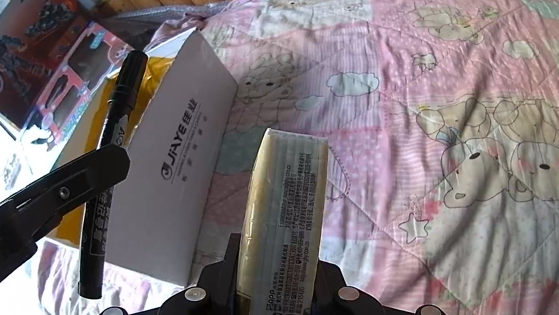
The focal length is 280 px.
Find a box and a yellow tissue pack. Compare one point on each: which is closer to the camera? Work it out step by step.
Box: at (173, 149), depth ~ 27.9 cm
Yellow tissue pack: at (279, 246), depth ~ 8.3 cm
Compare the depths: 8.3 < 27.9
Closer: yellow tissue pack
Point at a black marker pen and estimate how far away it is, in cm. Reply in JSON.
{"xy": [121, 103], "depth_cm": 12.5}
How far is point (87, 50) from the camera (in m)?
0.617
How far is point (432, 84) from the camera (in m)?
0.264
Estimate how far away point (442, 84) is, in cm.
25.8
